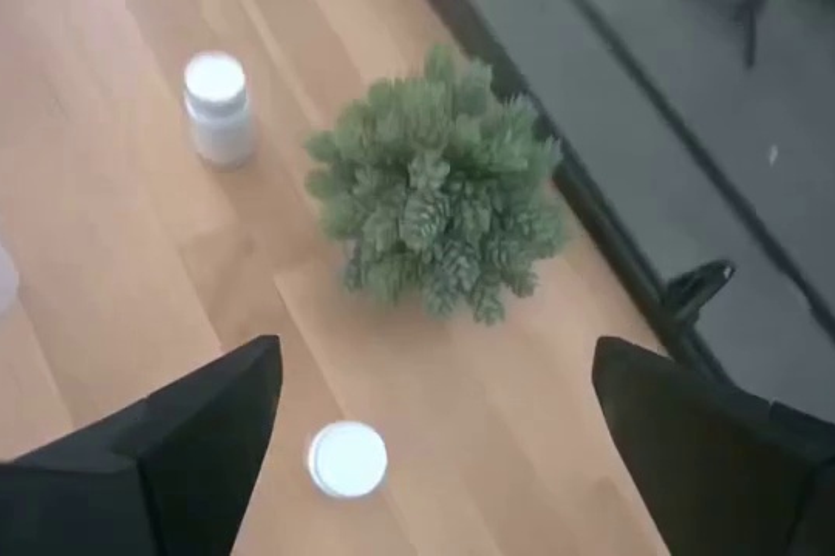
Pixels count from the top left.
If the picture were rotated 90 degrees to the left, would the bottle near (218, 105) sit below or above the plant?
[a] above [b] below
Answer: b
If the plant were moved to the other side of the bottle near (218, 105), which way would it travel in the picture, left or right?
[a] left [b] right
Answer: a
